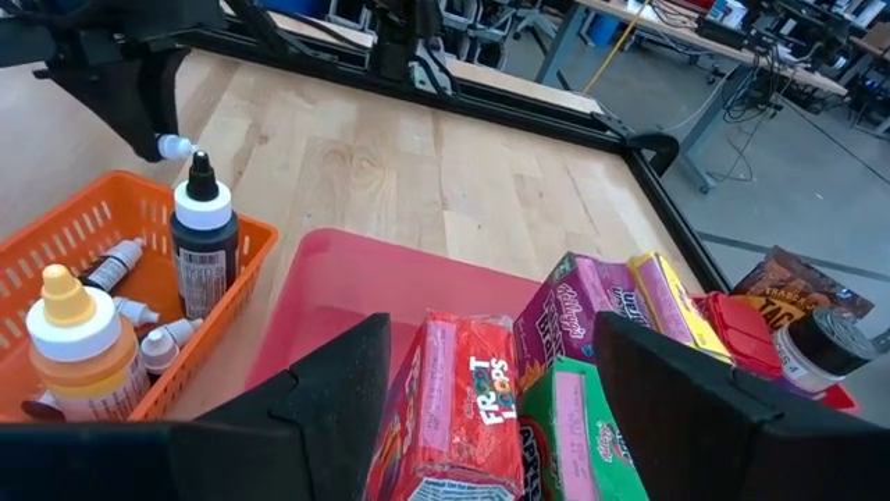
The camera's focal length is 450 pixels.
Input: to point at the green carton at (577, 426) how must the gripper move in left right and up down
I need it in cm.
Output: Right by 4.2 centimetres, down by 7.4 centimetres.
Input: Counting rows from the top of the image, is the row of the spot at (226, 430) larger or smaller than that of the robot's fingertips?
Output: Larger.
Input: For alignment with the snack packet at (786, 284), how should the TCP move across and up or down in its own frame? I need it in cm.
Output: Right by 25.5 centimetres, down by 9.1 centimetres.
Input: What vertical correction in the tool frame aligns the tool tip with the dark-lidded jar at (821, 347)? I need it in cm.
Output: Down by 11.2 centimetres.
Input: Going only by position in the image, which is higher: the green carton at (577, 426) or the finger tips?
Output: The finger tips.
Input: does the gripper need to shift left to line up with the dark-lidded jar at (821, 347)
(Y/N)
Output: N.
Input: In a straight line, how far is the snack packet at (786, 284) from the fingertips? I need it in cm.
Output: 35.1 centimetres.
